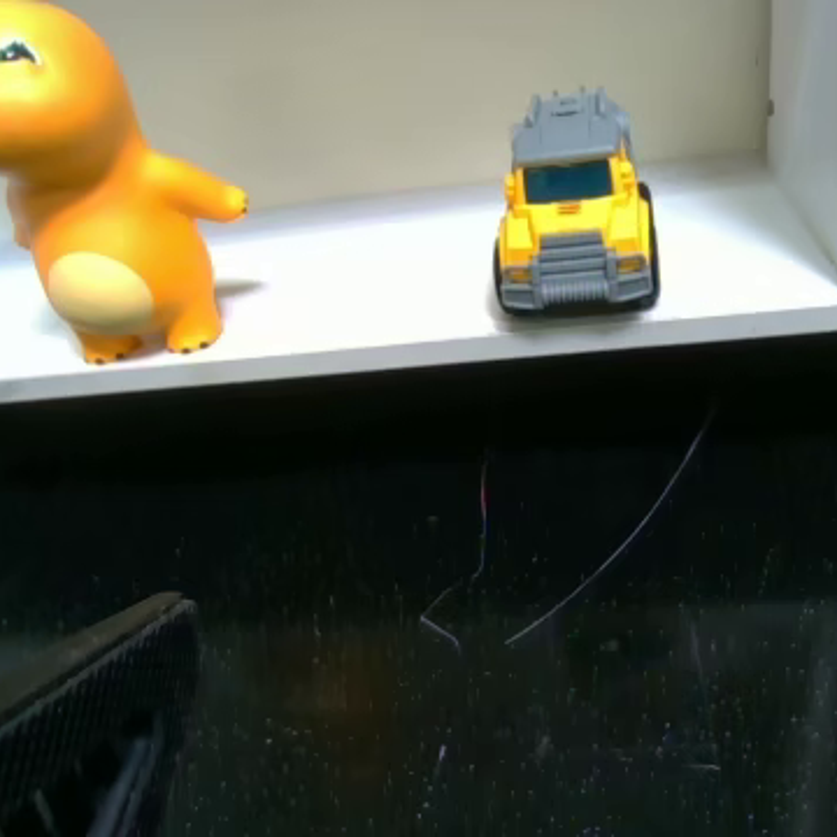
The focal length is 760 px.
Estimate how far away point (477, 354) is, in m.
0.300
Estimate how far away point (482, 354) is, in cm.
30.0
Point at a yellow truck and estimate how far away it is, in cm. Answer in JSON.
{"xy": [575, 263], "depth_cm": 26.5}
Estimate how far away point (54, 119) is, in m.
0.264
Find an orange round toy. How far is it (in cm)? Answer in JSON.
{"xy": [29, 112], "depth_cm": 25.9}
